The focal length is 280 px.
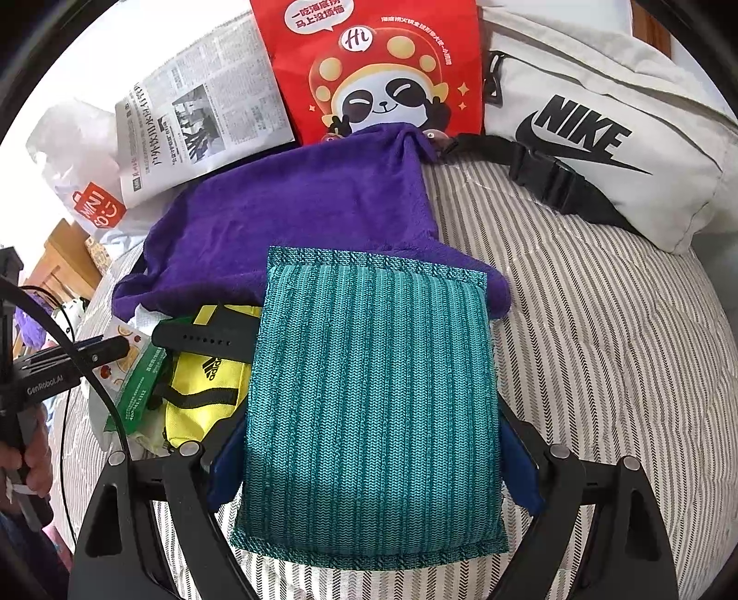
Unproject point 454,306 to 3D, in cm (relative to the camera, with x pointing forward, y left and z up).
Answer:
(10.4, -3.0, 0.3)

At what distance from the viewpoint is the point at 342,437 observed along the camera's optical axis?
79mm

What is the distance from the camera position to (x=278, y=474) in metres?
0.07

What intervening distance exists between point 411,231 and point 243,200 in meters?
0.25

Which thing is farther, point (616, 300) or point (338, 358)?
point (616, 300)

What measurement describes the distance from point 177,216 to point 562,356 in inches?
17.77

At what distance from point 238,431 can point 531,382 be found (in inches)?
5.83

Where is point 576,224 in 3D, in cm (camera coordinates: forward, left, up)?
(20.2, -18.4, 8.1)

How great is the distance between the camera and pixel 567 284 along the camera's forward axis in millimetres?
171

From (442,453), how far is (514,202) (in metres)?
0.24

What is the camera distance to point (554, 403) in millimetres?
132

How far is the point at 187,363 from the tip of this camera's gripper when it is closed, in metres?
0.13

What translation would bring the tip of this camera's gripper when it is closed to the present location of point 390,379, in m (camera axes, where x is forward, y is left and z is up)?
(-0.040, -0.004, 0.016)

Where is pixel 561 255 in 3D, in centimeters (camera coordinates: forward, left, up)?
(18.5, -14.7, 4.6)

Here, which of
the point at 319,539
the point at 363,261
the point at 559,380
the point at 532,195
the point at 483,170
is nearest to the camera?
the point at 319,539

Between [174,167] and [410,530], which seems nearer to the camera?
[410,530]

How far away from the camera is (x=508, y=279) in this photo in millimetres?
184

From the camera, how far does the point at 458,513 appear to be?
72mm

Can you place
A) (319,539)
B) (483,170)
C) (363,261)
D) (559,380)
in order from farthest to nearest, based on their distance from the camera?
(483,170) > (559,380) > (363,261) > (319,539)

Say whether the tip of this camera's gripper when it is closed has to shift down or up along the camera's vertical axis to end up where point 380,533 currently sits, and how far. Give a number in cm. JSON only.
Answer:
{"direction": "down", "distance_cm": 3.0}

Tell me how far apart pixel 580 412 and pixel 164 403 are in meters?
0.26

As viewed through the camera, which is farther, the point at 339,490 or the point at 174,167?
the point at 174,167

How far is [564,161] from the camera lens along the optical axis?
0.20 meters

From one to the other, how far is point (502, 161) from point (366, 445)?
31.7 cm

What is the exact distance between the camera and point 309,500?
0.229ft

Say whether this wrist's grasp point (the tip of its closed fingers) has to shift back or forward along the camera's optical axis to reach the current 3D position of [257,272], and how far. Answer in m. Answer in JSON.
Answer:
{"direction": "forward", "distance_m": 0.049}

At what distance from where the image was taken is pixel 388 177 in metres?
0.26
